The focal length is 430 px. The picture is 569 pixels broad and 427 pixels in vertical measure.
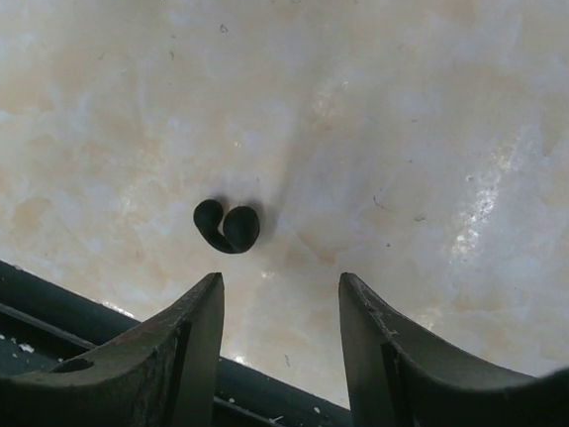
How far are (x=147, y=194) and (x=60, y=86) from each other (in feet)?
0.19

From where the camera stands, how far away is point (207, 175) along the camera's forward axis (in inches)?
6.97

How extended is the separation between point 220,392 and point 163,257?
7.5 cm

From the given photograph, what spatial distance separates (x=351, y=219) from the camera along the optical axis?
0.555 feet

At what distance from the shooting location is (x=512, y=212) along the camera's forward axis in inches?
6.14

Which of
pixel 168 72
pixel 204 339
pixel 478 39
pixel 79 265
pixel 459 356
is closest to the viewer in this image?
pixel 459 356

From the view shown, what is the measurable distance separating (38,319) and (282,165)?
0.15 m

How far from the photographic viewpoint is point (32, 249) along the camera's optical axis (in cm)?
20.4

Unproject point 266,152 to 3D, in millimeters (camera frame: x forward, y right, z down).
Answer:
(170, -7, -24)

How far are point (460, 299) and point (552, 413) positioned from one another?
142 mm

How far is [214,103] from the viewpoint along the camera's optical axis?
0.17 meters

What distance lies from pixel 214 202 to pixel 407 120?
82mm

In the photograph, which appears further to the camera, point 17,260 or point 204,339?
point 17,260

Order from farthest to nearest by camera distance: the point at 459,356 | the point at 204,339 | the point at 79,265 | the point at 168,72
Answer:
the point at 79,265, the point at 168,72, the point at 204,339, the point at 459,356

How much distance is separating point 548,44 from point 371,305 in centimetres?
10.9

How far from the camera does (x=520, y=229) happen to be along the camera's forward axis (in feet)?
0.51

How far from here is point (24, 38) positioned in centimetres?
17.9

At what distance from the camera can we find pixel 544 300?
161 millimetres

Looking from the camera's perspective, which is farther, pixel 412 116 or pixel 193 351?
pixel 412 116

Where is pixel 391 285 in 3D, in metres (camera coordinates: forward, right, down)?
(0.172, 0.043, 0.029)

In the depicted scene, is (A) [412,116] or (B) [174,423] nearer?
(B) [174,423]

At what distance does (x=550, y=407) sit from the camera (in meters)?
0.04

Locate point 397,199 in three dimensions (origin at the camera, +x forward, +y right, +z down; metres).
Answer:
(0.164, 0.043, -0.005)
